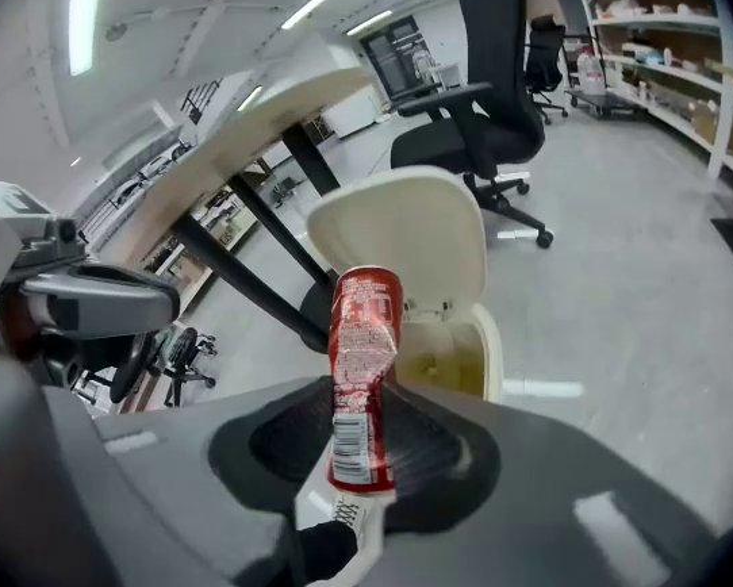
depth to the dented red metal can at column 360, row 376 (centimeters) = 11
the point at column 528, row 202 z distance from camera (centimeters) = 77
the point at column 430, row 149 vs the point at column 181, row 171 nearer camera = point at column 181, row 171
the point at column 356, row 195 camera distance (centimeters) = 17
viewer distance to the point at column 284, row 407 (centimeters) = 7
